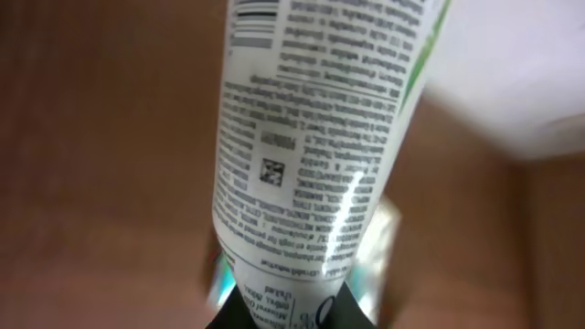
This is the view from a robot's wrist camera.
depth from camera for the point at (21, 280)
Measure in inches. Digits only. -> 10.7
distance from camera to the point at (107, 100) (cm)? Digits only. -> 34.1
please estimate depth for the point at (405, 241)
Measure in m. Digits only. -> 0.578
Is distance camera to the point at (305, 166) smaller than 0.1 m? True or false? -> True
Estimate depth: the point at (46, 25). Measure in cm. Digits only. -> 32.2
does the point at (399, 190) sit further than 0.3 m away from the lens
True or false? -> True
